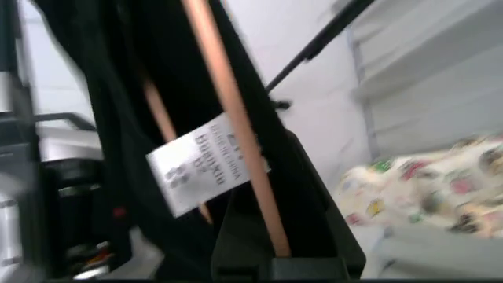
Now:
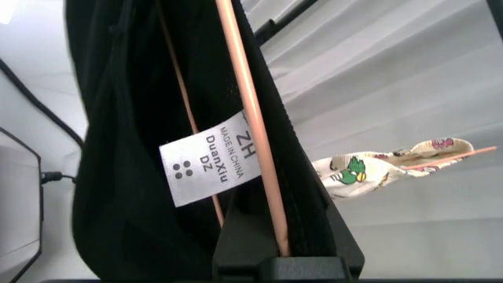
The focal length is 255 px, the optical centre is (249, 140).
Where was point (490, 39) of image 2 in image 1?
out of view
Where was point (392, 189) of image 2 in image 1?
out of view
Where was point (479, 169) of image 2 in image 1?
out of view
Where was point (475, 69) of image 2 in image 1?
out of view
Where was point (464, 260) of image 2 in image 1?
out of view
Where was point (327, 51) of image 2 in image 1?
out of view
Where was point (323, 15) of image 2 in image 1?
out of view
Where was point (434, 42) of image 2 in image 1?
out of view
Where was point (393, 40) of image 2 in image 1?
out of view
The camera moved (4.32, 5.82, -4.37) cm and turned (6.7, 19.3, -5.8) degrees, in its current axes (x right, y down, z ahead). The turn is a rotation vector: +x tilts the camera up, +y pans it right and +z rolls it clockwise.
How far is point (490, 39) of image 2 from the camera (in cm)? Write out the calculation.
In image 1: out of view, so can't triangulate
Depth by eye ≈ 83.0 cm
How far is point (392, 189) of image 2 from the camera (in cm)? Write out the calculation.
In image 1: out of view, so can't triangulate
Depth by eye ≈ 99.1 cm
